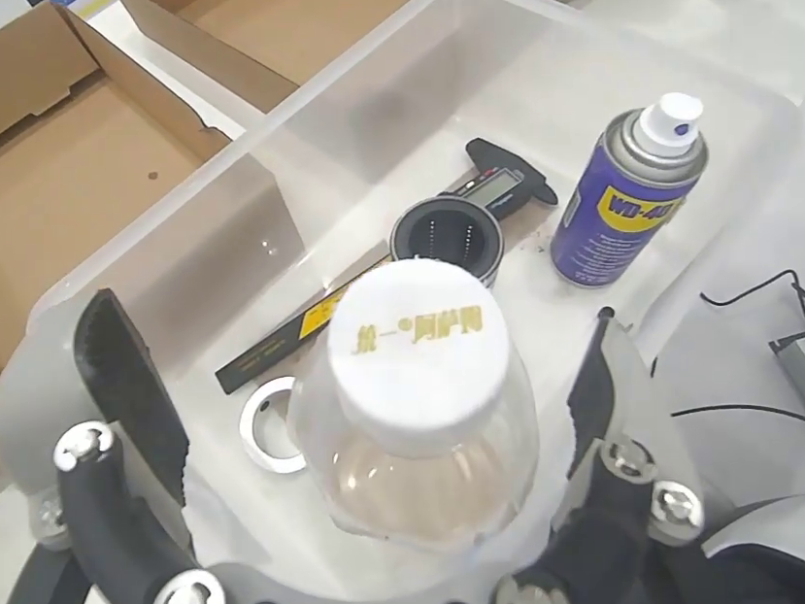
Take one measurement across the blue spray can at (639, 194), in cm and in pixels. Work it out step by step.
Real size ≈ 4.2 cm
Edge pixels: (589, 160), (671, 215)
Size in pixels = √((671 − 589)² + (215 − 160)²) = 99 px
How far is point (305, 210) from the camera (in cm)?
28.0
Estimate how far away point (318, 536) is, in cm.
22.7
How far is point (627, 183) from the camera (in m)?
0.19
